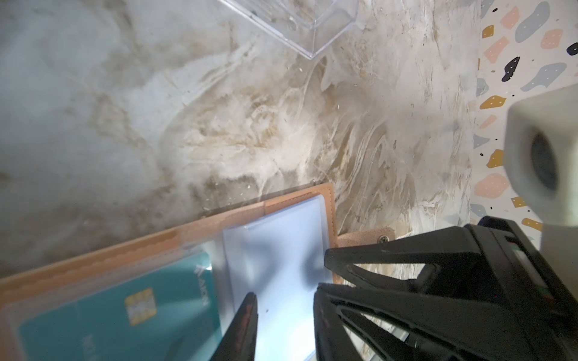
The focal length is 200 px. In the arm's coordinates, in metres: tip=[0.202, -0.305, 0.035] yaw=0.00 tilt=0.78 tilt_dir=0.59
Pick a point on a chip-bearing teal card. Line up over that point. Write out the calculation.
Chip-bearing teal card: at (125, 312)
Spot straight below the gripper: (262, 291)
Offset right in the image ≈ -0.057 m
Offset up in the image ≈ 0.012 m (measured in the arm's xy plane; from this camera angle, the point appears below the landing spot)
Image right, in the arm's axes = (cos(yaw), sin(yaw)) = (cos(0.00), sin(0.00)) = (1.000, 0.000)
Image up, in the arm's axes = (-sin(yaw), cos(yaw)) = (0.000, 1.000)
Move = offset right · image right + offset up · image up = -0.057 · (1.000, 0.000) + 0.012 · (0.000, 1.000) = (-0.057, 0.012) m
New position = tip + move = (0.202, -0.305) + (-0.057, 0.012) = (0.145, -0.293) m
Length of the move = √((-0.057)² + 0.012²) = 0.058 m
Lined up before the move (within 0.02 m)? 0.058 ≥ 0.02, so no
